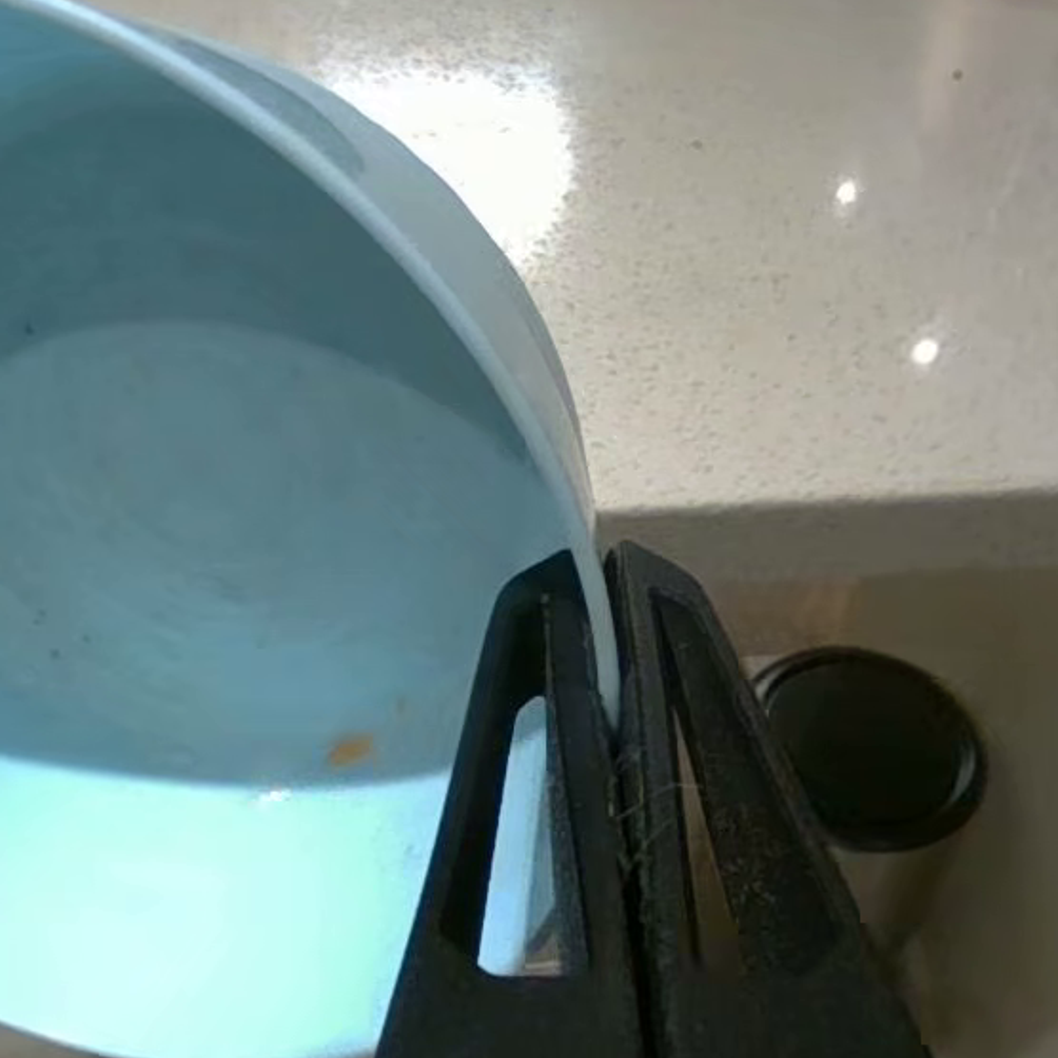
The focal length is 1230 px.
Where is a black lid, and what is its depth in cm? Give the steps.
Position in the image: (872, 746)
Edge pixels: (835, 646), (932, 845)
Apparent span = √((932 − 835)² + (845 − 646)²) = 221 px
Actual span ≈ 18.7 cm
Distance = focal length × actual span ÷ apparent span = 1230 × 18.7 ÷ 221 = 104.1 cm
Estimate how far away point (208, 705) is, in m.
0.187
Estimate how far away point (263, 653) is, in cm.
18.5
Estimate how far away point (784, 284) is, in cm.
47.0
